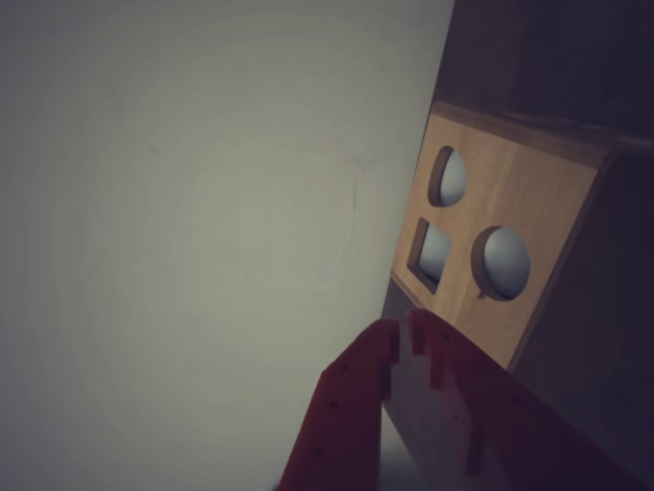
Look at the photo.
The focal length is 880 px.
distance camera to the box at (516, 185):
28.4 centimetres
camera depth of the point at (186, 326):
35.3 centimetres
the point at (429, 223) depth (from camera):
30.3 centimetres
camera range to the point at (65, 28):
34.5 centimetres
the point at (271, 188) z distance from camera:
33.3 centimetres
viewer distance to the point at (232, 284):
34.4 centimetres
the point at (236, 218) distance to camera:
33.9 centimetres
